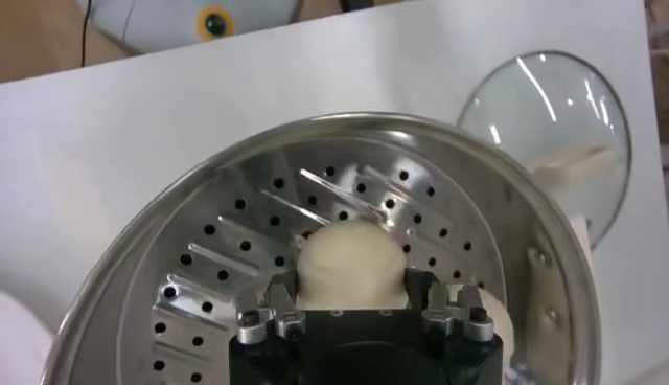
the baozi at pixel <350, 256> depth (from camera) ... 22.9 cm
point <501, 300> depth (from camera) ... 27.4 cm
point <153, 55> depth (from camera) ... 33.7 cm
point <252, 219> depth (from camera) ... 22.5 cm
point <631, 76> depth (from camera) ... 48.4 cm
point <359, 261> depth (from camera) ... 22.9 cm
